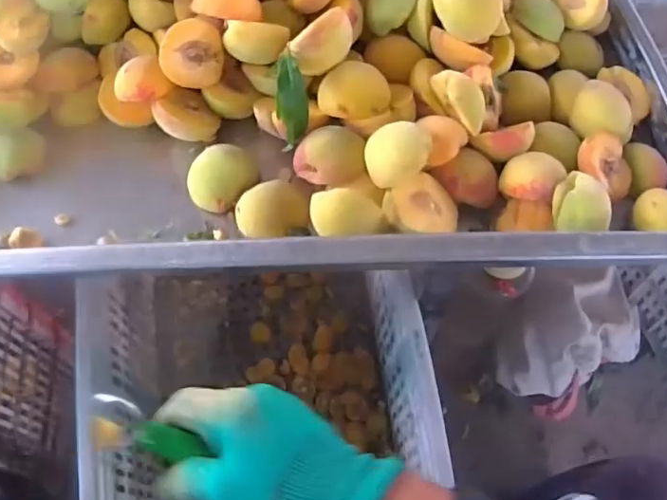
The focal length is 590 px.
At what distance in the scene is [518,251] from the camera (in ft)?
1.359

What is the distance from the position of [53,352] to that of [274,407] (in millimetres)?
576

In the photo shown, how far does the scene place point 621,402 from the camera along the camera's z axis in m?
0.826

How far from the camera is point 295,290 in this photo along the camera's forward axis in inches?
34.92

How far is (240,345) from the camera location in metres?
0.852

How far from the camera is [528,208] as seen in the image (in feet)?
1.520

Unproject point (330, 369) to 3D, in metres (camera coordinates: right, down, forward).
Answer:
(-0.001, 0.166, 0.815)

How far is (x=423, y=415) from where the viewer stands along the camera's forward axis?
0.554 m

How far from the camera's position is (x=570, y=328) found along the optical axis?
0.639m

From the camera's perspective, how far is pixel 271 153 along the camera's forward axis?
1.753 ft

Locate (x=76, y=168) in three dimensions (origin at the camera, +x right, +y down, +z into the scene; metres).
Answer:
(-0.256, -0.085, 0.547)

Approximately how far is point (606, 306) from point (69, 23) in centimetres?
69.4

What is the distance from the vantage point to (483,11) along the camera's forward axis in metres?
0.471

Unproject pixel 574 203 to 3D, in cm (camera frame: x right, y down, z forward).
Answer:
(19.4, -3.8, 43.6)
